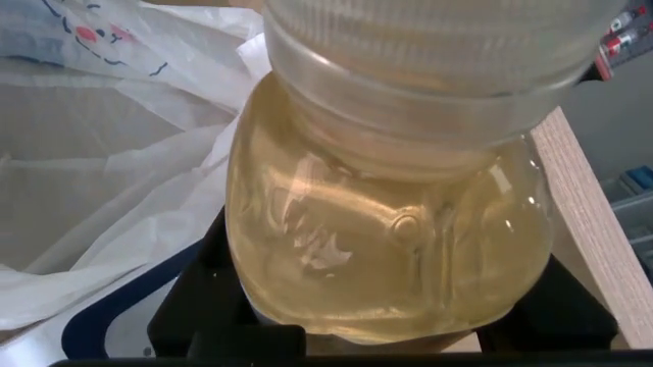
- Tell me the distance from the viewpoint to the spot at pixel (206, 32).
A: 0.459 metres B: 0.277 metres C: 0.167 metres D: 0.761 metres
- B
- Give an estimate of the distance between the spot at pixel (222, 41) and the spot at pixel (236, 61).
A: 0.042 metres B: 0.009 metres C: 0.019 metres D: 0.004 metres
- C
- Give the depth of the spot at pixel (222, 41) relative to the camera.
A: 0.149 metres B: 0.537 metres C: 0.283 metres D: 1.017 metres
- C
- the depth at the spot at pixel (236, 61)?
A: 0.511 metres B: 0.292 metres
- B
